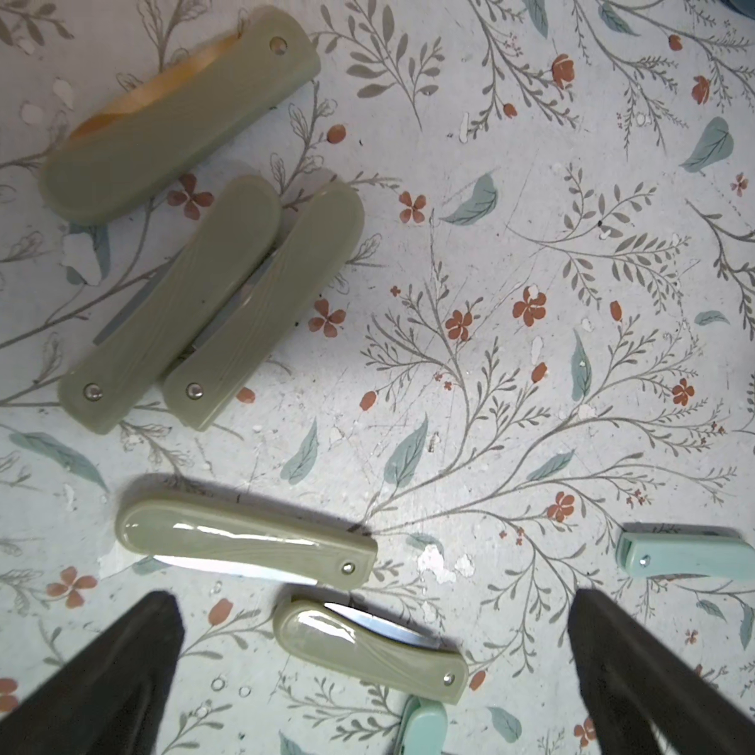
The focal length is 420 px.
> Still short of the sage knife at (370, 648) after the jaws advance 0.12 metres straight ahead? Answer yes or no.
No
> What vertical offset, in the gripper frame, lies between the sage knife at (370, 648) and the gripper's approach axis in metres? Positive means up.
-0.095
> What's the lateral misalignment of the sage knife at (370, 648) relative to the jaws in metres? Count right as positive.
-0.006
